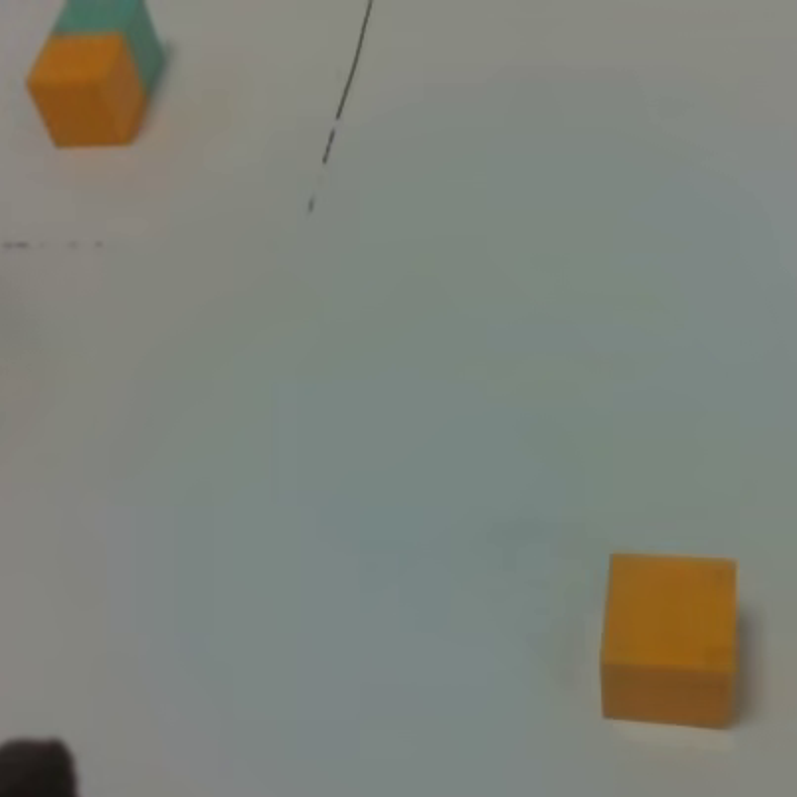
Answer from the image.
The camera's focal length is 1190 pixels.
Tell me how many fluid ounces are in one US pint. There are 16 US fluid ounces in one US pint.
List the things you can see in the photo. Two orange cubes, a green block, a pale surface with dark lines, and a dark object at the corner.
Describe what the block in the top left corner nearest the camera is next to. The orange block at the top left is right next to a green block.
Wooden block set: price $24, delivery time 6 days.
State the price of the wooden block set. $24
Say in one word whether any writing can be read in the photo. No
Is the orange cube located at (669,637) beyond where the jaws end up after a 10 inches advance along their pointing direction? No
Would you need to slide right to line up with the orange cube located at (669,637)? Yes
